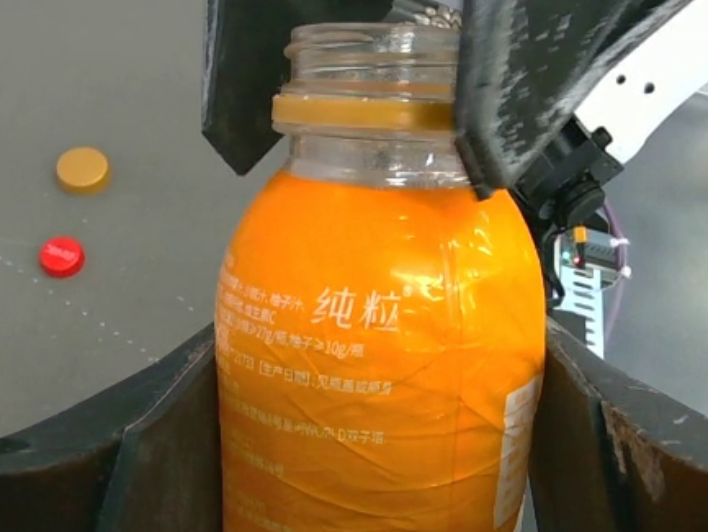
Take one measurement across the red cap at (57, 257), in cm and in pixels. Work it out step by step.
Actual span ≈ 3.1 cm
Endpoints: (40, 257), (84, 257)
Span in the image = 84 - 40 = 44 px
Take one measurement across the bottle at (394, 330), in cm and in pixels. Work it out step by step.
Actual span ≈ 5.7 cm
Endpoints: (216, 330), (545, 330)
Span in the image = 545 - 216 = 329 px
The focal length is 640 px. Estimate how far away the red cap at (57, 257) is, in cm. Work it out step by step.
Depth = focal length · actual span / span in the image = 640 · 3.1 / 44 = 45.1 cm
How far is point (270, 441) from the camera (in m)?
0.08
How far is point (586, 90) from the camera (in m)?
0.10
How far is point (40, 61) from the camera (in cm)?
56.1
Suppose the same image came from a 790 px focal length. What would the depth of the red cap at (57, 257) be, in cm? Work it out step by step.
Depth = focal length · actual span / span in the image = 790 · 3.1 / 44 = 55.7 cm
